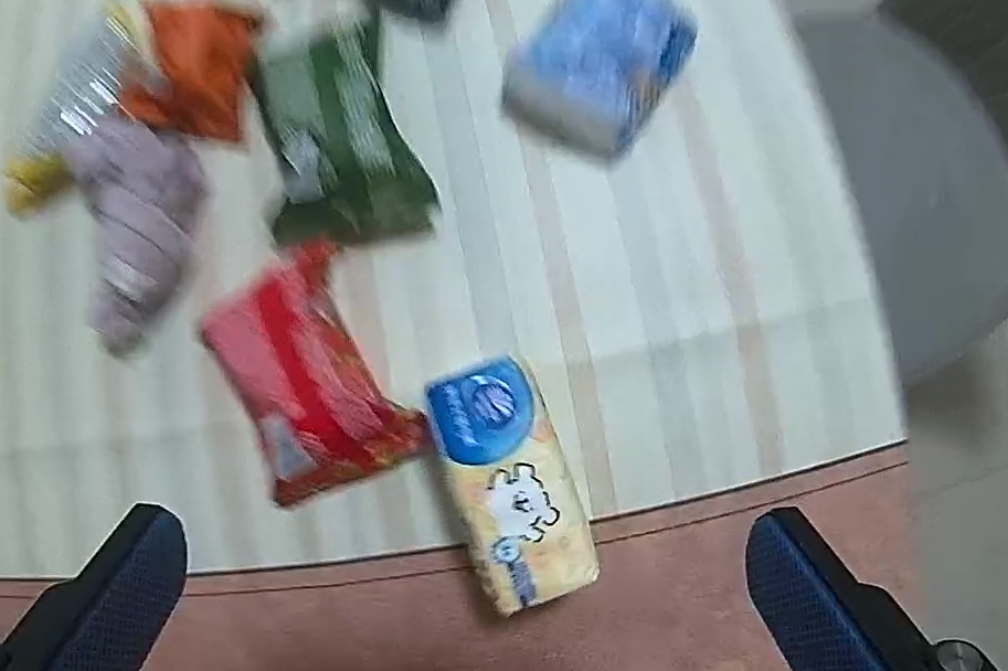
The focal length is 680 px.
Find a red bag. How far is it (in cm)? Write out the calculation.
Pixel: (310, 385)
Endpoints: (256, 278), (360, 480)
Size in the image = √((360 − 256)² + (480 − 278)²) = 227 px
Real size ≈ 10.5 cm
Distance from the camera = focal length × real size / size in the image = 680 × 10.5 / 227 = 31.5 cm
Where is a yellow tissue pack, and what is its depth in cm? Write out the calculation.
Pixel: (515, 485)
Endpoints: (470, 367), (555, 601)
Size in the image = √((555 − 470)² + (601 − 367)²) = 249 px
Real size ≈ 9.5 cm
Distance from the camera = focal length × real size / size in the image = 680 × 9.5 / 249 = 25.9 cm
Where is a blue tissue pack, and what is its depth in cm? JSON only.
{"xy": [603, 54], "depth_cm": 29.7}
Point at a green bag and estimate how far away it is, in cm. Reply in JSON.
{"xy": [338, 142], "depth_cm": 29.7}
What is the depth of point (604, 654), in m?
0.286
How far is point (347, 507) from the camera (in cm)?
30.6
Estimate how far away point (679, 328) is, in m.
0.306
